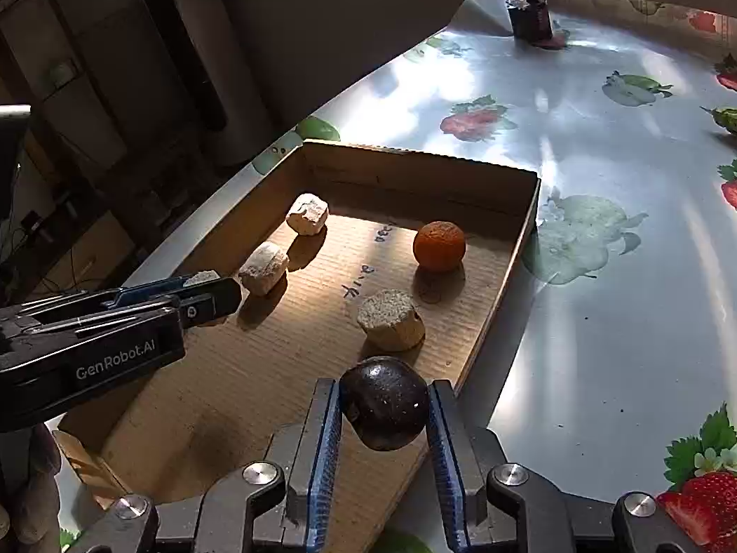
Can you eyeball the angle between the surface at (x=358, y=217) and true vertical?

90°.

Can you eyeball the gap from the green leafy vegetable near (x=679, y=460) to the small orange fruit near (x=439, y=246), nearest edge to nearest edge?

159 millimeters.

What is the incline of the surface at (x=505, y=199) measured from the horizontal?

75°.

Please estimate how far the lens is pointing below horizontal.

46°.

